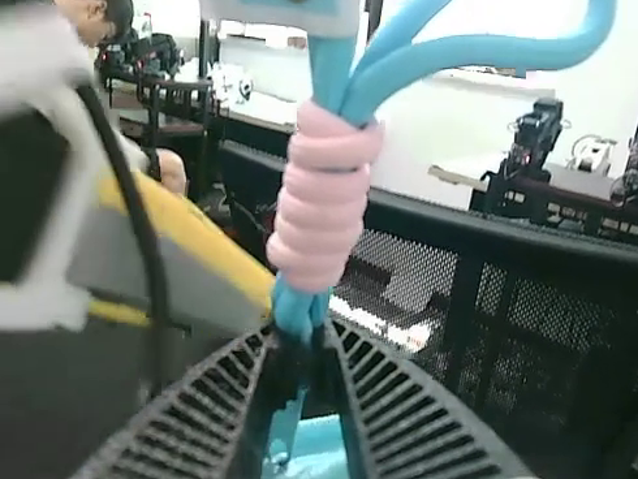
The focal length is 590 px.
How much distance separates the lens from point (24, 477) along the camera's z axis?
0.406 meters

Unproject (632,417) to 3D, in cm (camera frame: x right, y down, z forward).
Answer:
(25.9, 14.7, 47.3)

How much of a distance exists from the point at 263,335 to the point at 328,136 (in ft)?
0.159

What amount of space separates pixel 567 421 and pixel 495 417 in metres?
0.061

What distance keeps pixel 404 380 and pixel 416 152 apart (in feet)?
8.021

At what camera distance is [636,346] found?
44.6cm

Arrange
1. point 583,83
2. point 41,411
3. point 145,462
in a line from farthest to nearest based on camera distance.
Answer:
point 583,83 > point 41,411 > point 145,462

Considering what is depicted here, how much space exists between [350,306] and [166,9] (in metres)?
2.791

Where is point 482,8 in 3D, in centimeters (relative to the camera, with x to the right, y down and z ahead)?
(64.1, -90.7, 226.4)

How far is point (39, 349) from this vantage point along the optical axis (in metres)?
0.546

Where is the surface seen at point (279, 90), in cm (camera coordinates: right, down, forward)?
(-18.9, -71.3, 281.6)

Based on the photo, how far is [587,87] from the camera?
198.2cm

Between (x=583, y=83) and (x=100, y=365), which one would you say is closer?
(x=100, y=365)

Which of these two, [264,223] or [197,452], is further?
[264,223]

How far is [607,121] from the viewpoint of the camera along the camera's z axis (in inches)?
76.79

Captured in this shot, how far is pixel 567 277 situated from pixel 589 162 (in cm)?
113.0

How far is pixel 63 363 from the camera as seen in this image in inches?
20.79

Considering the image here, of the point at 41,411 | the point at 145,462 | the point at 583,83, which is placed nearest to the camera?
the point at 145,462

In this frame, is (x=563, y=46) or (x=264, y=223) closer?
(x=563, y=46)

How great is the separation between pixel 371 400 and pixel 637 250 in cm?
39.3

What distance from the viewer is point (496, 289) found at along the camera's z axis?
0.475m

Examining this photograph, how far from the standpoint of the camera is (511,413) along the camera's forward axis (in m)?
0.514

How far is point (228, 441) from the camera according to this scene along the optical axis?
0.324ft
